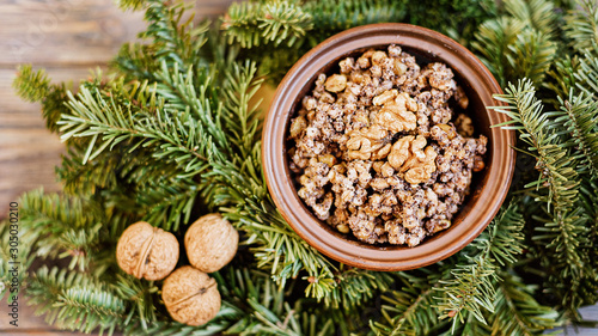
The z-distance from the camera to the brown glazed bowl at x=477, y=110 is 367mm.
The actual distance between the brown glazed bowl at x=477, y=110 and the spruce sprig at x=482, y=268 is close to 99mm.
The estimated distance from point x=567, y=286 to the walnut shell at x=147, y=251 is 286mm.
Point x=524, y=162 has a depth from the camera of 399mm.
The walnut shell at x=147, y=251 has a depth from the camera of 391mm.
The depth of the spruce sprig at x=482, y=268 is 358mm.
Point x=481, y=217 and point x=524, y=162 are 75mm apart.
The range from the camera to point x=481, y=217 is 349mm.
